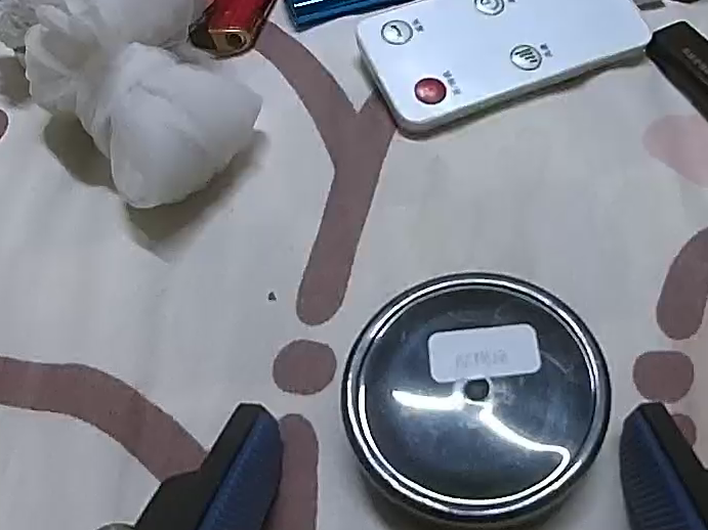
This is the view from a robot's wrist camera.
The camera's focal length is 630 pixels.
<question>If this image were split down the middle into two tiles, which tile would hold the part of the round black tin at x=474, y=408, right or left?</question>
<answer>Right</answer>
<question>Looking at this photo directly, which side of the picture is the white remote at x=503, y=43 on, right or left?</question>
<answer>Right</answer>
